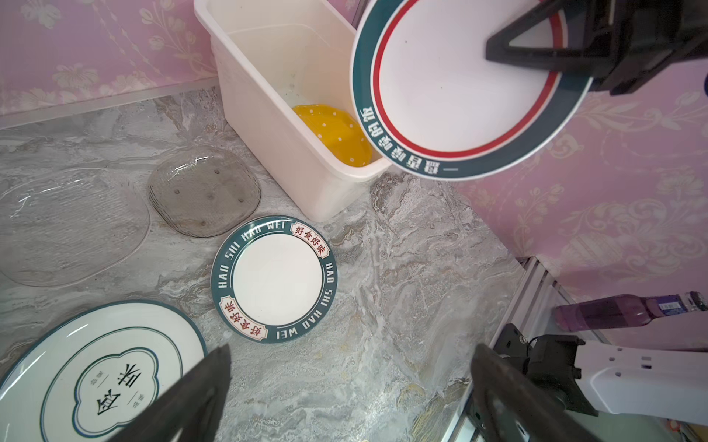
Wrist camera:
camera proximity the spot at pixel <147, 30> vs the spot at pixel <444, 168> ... The spot at pixel <444, 168>.
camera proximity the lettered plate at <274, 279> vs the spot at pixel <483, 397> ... The spot at pixel <483, 397>.
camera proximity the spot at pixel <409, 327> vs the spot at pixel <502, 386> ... The spot at pixel <502, 386>.
